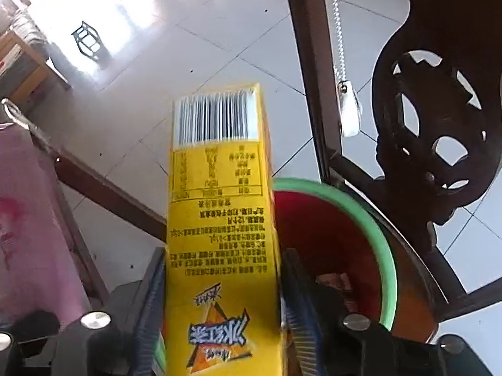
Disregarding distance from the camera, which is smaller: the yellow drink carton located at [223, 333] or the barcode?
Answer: barcode
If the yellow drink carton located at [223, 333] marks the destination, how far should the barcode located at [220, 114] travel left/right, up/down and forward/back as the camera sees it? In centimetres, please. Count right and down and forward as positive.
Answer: 0.1, 7.1, -2.2
